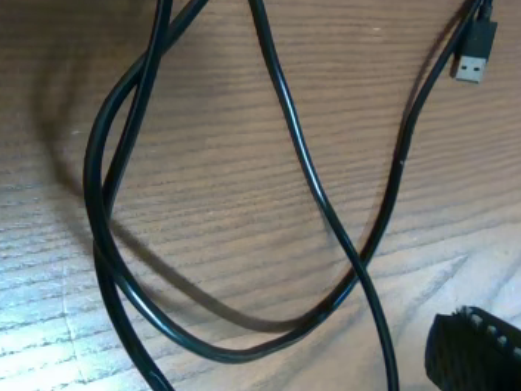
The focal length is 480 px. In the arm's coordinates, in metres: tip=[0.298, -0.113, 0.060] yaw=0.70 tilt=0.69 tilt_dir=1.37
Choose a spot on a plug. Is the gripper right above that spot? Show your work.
Plug: pixel (475, 46)
Going straight down, the gripper lands at: (90, 259)
Gap right in the picture ≈ 0.201 m
Gap up in the picture ≈ 0.090 m
Picture right, in the arm's axes = (cos(yaw), sin(yaw)) = (cos(0.70), sin(0.70)) = (0.765, 0.644)
Picture up, in the arm's axes = (-sin(yaw), cos(yaw)) = (-0.644, 0.765)
Move = gap right × picture right + gap up × picture up = 0.201 × (0.765, 0.644) + 0.090 × (-0.644, 0.765) = (0.096, 0.198) m
Target = tip + move = (0.298, -0.113) + (0.096, 0.198) = (0.394, 0.085) m
Length of the move = √(0.096² + 0.198²) = 0.220 m
Lined up (within 0.02 m)? 0.220 ≥ 0.02, so no
